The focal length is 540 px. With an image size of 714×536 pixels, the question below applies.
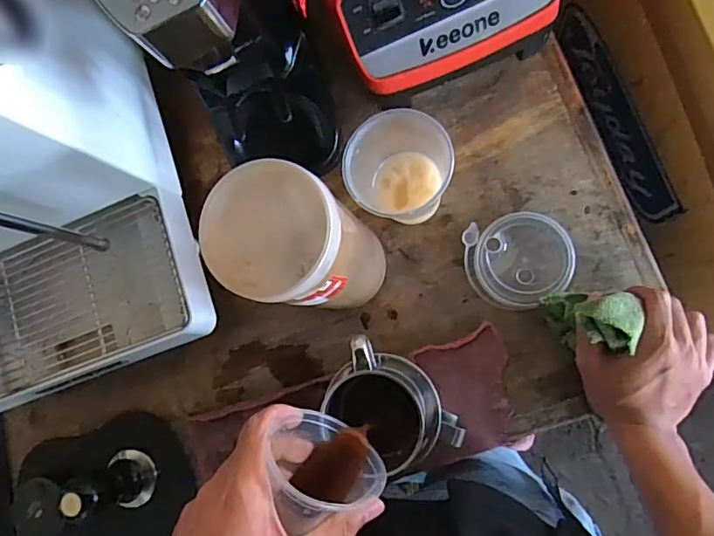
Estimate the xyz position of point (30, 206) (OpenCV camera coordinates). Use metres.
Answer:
(-0.288, -0.054, 0.475)

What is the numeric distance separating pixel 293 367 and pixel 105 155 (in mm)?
260

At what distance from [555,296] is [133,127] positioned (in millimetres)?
420

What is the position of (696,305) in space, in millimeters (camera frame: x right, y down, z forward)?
(391, 44, 620)

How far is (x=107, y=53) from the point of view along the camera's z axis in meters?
0.511

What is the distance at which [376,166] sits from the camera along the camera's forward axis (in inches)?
19.33

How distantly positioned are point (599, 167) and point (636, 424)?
23.0cm

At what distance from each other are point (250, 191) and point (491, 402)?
11.29 inches

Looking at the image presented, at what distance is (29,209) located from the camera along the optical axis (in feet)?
1.565

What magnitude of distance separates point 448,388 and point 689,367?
195 millimetres

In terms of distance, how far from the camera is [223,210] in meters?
0.366

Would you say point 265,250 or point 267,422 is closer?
point 267,422

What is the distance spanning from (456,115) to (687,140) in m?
0.231

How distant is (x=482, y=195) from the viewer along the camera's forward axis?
523 mm

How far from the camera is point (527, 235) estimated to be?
0.493 metres

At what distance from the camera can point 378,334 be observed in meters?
0.530

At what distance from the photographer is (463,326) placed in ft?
1.677

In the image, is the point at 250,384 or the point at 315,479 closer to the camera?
the point at 315,479

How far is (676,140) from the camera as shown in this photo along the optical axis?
0.551 m

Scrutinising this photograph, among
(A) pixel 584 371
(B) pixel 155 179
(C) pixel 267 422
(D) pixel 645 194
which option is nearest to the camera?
(C) pixel 267 422

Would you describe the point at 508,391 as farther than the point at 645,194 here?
No

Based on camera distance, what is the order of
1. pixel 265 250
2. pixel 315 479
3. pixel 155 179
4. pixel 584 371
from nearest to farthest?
pixel 315 479 → pixel 265 250 → pixel 584 371 → pixel 155 179

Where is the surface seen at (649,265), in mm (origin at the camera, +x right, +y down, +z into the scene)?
(261, -2, 480)
